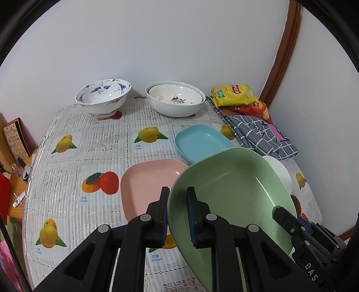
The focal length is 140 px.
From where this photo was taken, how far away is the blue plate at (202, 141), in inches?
14.3 in
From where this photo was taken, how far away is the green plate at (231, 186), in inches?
5.9 in
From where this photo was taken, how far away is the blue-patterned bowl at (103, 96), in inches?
15.8 in
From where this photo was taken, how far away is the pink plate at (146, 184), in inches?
10.2 in
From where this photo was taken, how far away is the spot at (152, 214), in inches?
3.3 in
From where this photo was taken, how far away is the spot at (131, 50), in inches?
13.7 in
